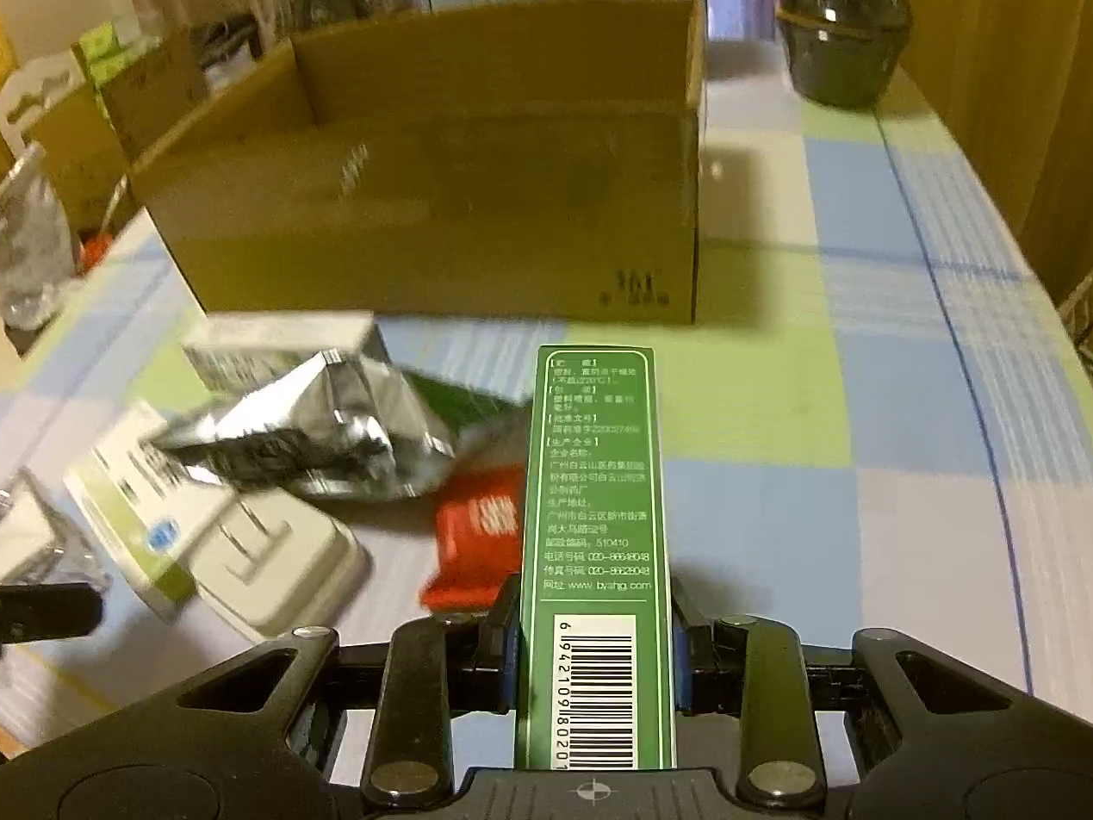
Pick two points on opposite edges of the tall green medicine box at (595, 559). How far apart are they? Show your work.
True size: about 2.7 cm
Edges: (523, 559), (667, 559)
Size in pixels = 667 - 523 = 144 px
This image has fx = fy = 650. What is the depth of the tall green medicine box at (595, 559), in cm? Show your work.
Distance = focal length * true size / size in pixels = 650 * 2.7 / 144 = 12.2 cm
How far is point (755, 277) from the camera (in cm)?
37.2
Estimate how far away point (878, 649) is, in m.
0.082
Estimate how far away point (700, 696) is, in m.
0.096
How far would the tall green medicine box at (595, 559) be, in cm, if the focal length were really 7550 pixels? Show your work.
Distance = focal length * true size / size in pixels = 7550 * 2.7 / 144 = 141.6 cm
